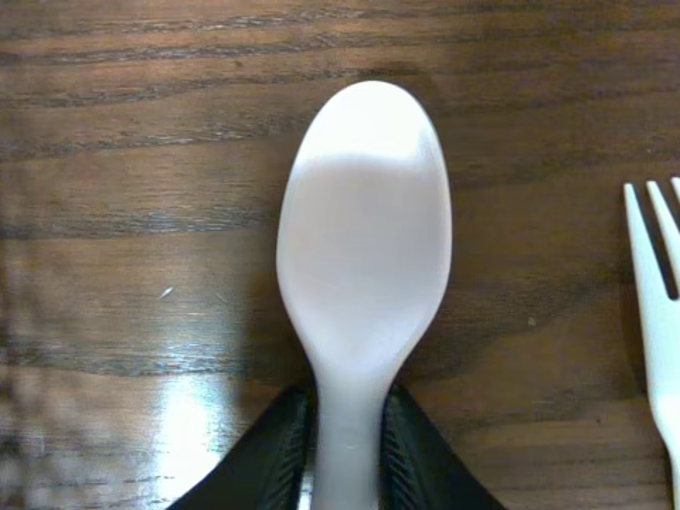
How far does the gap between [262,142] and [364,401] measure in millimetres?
55

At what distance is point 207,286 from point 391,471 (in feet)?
0.17

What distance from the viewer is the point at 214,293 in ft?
0.32

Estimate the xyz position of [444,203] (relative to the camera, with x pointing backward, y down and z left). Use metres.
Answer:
(-0.086, -0.010, -0.020)

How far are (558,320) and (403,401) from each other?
0.125 feet

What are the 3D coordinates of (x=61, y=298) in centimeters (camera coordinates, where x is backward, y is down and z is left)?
(-9.7, 0.9, 5.9)

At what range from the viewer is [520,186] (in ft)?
0.31

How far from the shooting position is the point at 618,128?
0.306ft

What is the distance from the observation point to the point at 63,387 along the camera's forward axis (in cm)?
9.9

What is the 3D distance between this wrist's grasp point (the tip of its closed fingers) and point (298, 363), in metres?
0.01

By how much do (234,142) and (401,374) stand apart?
0.06m

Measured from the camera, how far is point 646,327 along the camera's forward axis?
0.281ft

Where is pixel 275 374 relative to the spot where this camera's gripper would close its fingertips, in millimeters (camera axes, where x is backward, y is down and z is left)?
(-3, -9, 14)

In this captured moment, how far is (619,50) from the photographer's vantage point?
0.09m

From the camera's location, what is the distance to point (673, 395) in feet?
0.28

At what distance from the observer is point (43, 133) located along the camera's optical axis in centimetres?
9.4

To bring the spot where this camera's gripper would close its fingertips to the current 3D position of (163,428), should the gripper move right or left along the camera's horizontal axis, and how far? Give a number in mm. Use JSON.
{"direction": "left", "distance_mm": 38}

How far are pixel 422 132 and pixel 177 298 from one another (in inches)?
2.36

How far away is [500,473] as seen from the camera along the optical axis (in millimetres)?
99

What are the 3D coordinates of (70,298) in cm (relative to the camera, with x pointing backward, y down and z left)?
(-9.7, 0.9, 5.7)
